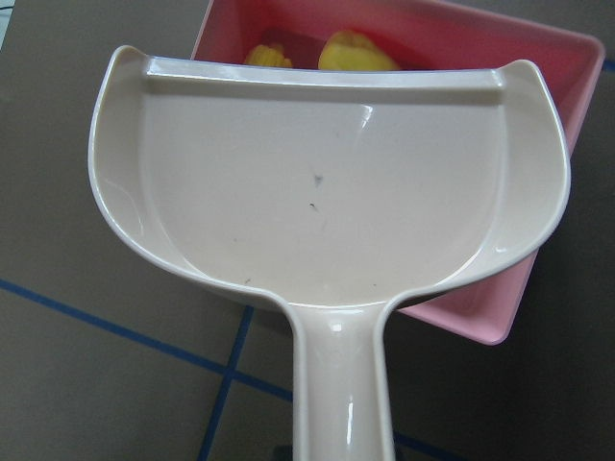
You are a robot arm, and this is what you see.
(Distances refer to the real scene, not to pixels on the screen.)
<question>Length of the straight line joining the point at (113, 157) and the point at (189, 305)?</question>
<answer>Looks like 29.9 cm.</answer>
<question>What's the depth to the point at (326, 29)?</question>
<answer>Roughly 45.8 cm from the viewpoint.</answer>
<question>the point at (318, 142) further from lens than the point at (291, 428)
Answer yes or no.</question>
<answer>no</answer>
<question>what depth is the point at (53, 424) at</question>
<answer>The depth is 50.9 cm.</answer>
